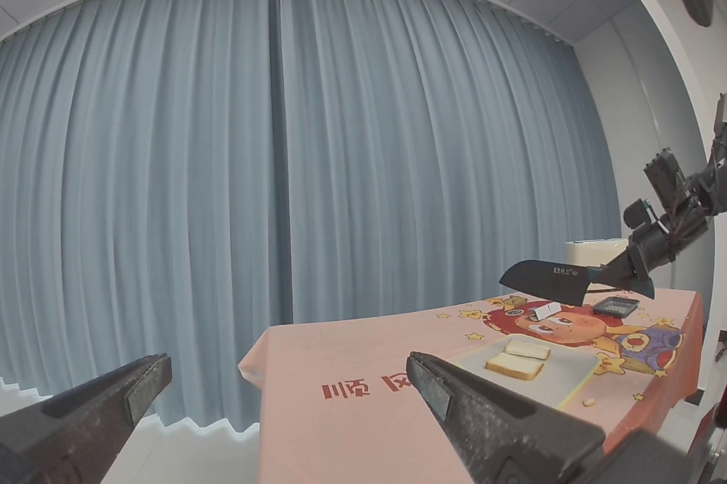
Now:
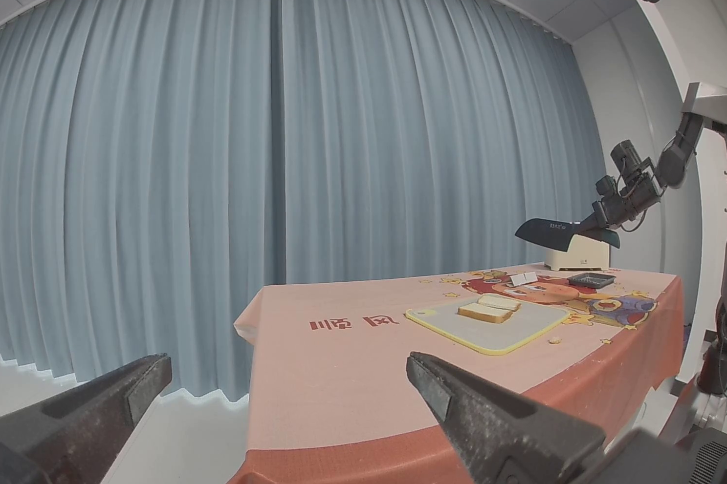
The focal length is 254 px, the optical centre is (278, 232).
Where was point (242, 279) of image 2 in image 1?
[246, 307]
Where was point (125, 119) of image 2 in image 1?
[122, 141]
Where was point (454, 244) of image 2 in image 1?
[467, 263]
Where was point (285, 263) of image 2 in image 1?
[291, 290]
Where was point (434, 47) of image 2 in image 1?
[439, 56]
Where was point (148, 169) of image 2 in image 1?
[145, 193]
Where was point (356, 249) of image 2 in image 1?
[365, 272]
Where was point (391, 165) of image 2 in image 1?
[400, 182]
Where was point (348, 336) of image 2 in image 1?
[367, 404]
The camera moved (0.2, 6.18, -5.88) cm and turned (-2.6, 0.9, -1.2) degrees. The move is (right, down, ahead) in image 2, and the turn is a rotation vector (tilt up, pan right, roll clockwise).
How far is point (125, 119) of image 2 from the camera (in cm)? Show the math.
Same point in image 1: (122, 141)
Lens distortion: too large to triangulate
Depth ≈ 114.9 cm
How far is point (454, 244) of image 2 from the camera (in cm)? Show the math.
Same point in image 1: (467, 263)
Lens distortion: too large to triangulate
Depth ≈ 122.2 cm
